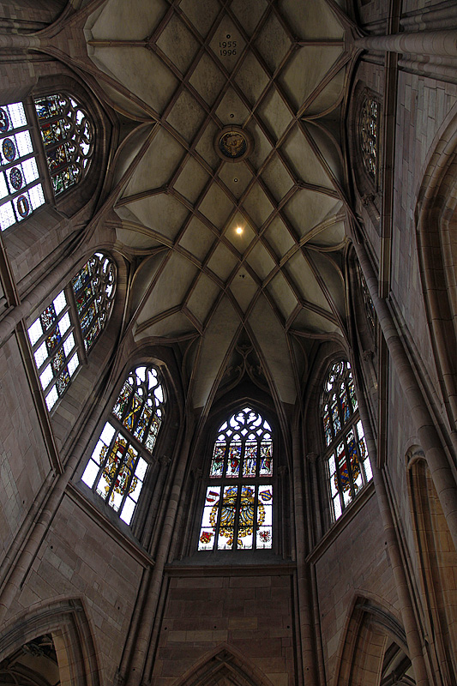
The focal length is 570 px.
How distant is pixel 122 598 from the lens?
36.5ft

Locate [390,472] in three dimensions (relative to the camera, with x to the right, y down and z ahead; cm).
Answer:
(278, 223, 979)

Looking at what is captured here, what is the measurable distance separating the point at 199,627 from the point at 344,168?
10.2 m

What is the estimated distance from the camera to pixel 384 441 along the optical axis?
10141 millimetres

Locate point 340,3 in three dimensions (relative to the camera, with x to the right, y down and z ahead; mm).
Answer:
(2262, -6846, 11508)

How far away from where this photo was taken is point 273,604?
446 inches

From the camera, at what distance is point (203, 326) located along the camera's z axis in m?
17.4

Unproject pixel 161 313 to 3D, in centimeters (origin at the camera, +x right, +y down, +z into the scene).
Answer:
(-189, -83, 1611)

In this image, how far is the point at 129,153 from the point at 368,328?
23.6 feet

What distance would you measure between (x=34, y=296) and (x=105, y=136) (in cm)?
563

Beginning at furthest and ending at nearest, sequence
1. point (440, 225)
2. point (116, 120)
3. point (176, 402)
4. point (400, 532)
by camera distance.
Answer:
point (176, 402) → point (116, 120) → point (400, 532) → point (440, 225)

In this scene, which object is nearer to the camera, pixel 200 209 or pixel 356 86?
pixel 356 86

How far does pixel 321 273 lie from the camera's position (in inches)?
597

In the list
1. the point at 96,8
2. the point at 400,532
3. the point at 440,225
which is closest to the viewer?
the point at 440,225

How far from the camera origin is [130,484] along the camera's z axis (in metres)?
13.5

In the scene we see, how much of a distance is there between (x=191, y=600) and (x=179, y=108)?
11.6m

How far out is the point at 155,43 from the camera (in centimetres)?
1341

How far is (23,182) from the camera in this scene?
11.1 meters

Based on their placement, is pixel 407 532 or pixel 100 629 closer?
pixel 407 532

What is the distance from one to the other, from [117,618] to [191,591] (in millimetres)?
1725

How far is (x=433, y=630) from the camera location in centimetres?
738

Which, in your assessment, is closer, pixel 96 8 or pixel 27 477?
pixel 27 477

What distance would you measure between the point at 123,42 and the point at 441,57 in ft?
28.6
